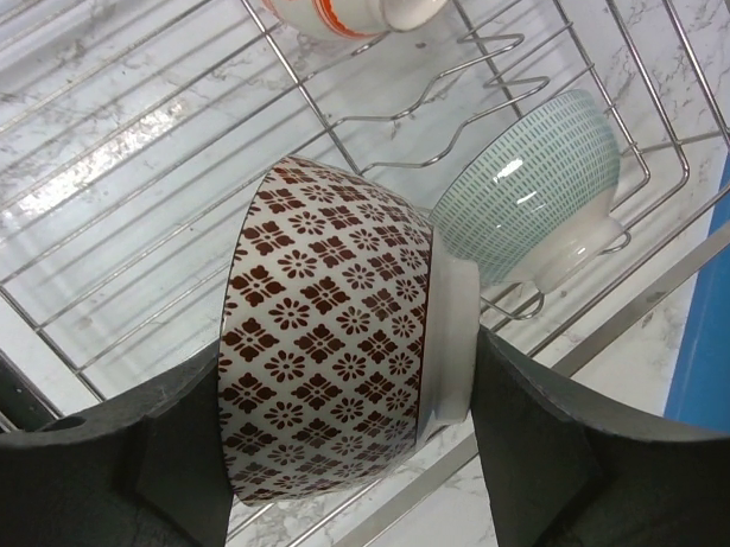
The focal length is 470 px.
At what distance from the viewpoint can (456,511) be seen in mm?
344

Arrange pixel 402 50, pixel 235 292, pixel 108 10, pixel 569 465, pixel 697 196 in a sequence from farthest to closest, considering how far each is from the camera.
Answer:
pixel 697 196 > pixel 402 50 > pixel 108 10 > pixel 235 292 > pixel 569 465

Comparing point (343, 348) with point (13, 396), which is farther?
point (13, 396)

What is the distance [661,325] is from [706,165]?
130 mm

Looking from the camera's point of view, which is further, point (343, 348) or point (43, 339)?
point (43, 339)

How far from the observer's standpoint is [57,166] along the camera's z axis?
0.850 ft

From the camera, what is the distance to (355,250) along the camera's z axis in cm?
11.4

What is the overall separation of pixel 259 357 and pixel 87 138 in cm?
22.7

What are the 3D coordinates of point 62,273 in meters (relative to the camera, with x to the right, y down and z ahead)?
(-0.175, 0.000, 0.266)

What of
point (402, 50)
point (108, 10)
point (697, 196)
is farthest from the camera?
point (697, 196)

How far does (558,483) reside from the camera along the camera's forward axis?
7.8 centimetres

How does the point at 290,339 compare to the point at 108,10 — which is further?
the point at 108,10

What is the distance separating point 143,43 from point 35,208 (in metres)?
0.11

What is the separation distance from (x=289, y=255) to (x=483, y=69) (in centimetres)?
25.9

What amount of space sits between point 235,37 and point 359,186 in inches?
7.64

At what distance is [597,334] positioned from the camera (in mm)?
232

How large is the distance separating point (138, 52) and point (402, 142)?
0.17 m

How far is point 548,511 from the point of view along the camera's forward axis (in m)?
0.08

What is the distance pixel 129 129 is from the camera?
0.27m

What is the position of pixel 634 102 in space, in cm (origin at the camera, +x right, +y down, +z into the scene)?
(19.8, -12.6, 33.7)

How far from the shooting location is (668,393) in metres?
0.38

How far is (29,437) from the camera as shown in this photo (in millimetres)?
64

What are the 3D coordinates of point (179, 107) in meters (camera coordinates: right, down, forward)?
(-0.109, -0.097, 0.270)
